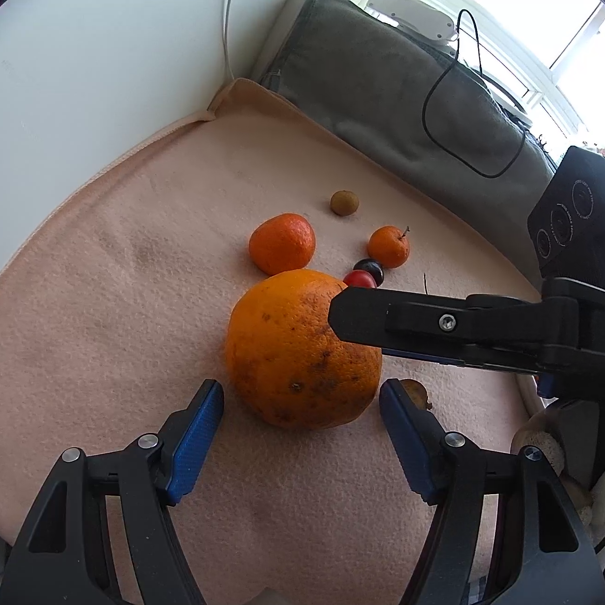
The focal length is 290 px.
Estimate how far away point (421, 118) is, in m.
0.277
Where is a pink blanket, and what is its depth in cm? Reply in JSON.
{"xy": [99, 330], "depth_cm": 11.3}
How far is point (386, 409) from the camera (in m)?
0.107
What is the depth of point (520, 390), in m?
0.237
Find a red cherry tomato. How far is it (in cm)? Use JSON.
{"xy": [358, 278], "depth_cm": 19.1}
